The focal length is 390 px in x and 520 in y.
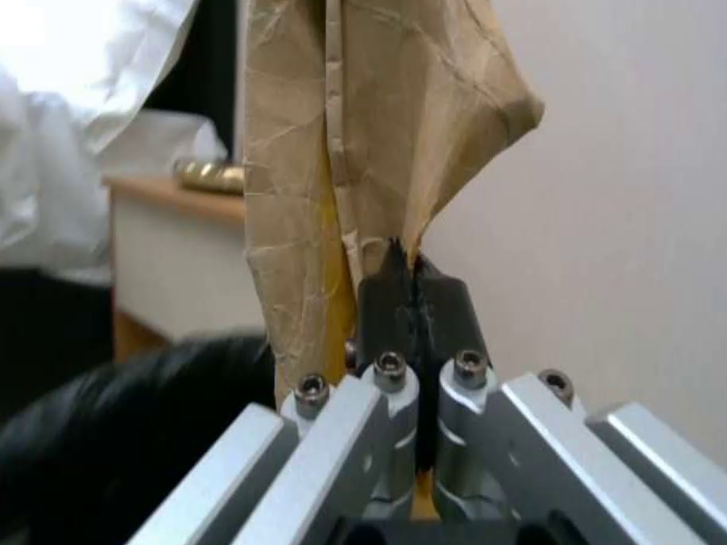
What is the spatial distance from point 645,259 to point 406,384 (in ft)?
1.795

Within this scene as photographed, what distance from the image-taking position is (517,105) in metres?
0.129

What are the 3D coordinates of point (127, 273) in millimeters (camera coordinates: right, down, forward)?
(-377, 1, 620)

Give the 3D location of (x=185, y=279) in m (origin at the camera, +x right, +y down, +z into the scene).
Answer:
(-0.240, 0.007, 0.524)

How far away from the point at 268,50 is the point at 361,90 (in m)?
0.034

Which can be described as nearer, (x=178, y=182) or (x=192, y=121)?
(x=178, y=182)

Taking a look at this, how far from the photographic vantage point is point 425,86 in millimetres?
133

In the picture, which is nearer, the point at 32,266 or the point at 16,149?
the point at 16,149

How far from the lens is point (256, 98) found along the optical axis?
13.3 cm

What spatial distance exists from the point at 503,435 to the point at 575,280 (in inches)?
21.62

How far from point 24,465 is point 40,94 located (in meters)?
0.656

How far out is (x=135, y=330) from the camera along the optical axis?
2.222ft

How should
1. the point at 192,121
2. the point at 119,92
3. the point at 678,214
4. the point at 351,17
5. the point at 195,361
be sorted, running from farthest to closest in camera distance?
the point at 192,121, the point at 119,92, the point at 678,214, the point at 195,361, the point at 351,17

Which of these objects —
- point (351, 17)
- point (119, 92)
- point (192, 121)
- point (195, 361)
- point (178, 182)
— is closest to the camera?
point (351, 17)

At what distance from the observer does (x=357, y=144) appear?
14.2 cm

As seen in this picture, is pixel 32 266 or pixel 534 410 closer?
pixel 534 410

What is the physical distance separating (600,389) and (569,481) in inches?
23.00

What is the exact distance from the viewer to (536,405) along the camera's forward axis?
76 mm

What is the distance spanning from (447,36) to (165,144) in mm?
810

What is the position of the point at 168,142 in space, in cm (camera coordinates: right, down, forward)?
(-40.4, -20.3, 80.4)

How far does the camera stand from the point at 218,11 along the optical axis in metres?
0.889

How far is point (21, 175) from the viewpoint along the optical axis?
20.91 inches

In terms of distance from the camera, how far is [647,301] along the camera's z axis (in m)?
0.506
